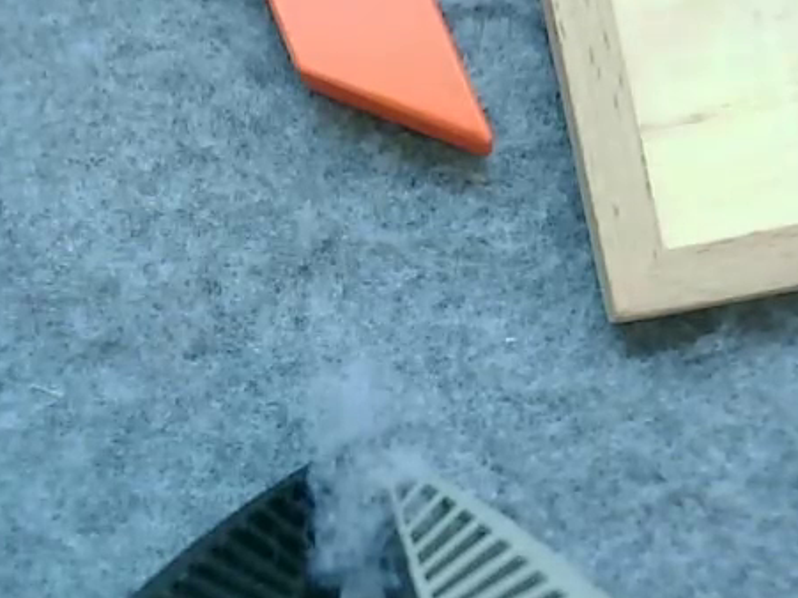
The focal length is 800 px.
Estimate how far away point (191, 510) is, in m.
0.14
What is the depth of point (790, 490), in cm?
12.3
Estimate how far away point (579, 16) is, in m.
0.12
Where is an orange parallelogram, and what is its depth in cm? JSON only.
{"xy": [363, 20], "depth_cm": 12.8}
